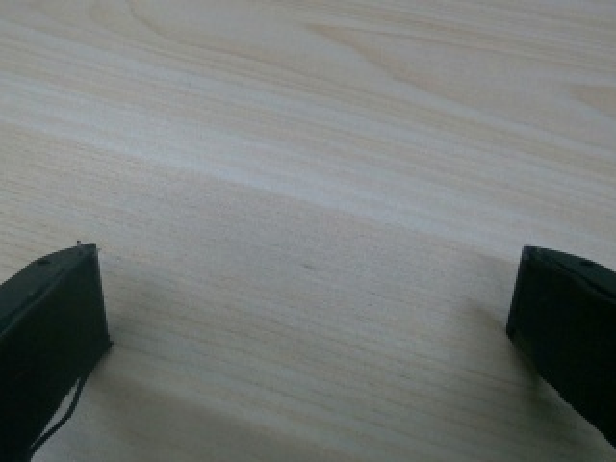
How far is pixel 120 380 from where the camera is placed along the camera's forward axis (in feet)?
0.293

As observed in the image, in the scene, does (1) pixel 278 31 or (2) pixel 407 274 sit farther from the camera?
(1) pixel 278 31

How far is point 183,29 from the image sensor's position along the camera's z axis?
142mm

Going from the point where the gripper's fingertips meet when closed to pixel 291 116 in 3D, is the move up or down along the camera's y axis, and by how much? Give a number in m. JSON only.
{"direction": "up", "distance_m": 0.041}

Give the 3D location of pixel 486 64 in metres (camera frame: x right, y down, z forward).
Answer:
(0.058, -0.055, 0.144)

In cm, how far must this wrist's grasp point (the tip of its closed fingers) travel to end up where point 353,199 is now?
2.1

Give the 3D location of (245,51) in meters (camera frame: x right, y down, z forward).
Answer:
(-0.021, -0.061, 0.139)

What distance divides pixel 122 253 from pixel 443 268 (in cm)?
8.2

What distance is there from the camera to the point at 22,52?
132mm

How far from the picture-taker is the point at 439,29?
0.150 m

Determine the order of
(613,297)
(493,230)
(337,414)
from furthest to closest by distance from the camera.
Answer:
(493,230) → (337,414) → (613,297)

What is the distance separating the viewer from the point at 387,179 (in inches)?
4.71

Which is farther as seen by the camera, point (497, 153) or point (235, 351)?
point (497, 153)

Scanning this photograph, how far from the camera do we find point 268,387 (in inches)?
3.61

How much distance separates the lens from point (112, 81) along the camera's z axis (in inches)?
5.07

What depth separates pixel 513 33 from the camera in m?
0.152

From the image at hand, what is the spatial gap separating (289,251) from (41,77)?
0.330 ft

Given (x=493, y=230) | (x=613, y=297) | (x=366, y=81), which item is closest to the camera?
(x=613, y=297)

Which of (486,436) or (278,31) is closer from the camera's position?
(486,436)

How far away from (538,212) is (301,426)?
0.275ft

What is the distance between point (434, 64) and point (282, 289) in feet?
0.306

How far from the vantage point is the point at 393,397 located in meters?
0.093

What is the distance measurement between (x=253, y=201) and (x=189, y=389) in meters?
0.050

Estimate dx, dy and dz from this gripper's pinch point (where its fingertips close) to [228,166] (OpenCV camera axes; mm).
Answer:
(-21, -25, 5)

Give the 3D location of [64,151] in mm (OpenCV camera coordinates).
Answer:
(-71, -23, 115)

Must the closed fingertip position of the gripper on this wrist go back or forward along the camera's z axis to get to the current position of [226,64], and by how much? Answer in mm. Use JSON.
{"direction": "forward", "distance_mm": 23}
